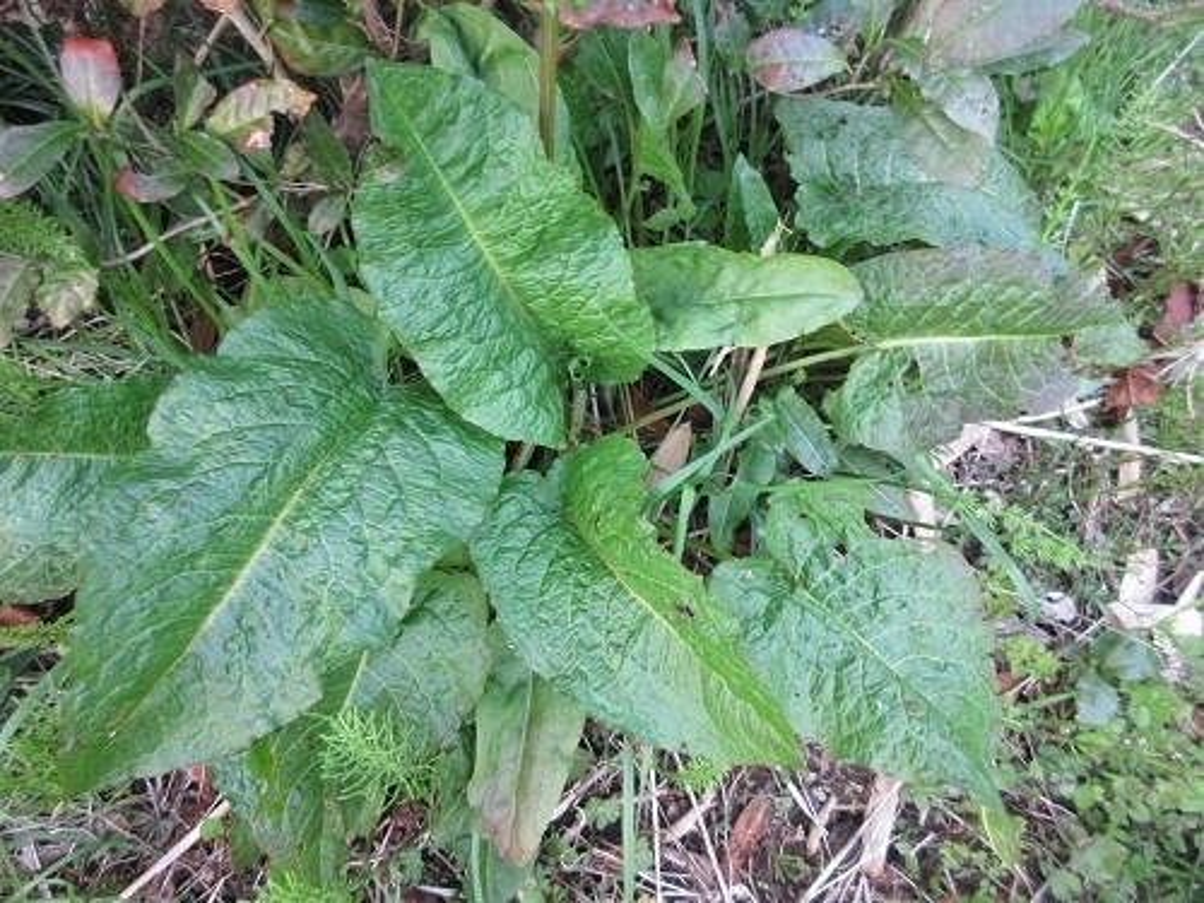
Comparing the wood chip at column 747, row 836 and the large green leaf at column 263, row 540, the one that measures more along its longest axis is the large green leaf.
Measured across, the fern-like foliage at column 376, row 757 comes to 5cm.
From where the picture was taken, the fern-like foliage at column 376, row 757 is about 73cm away.
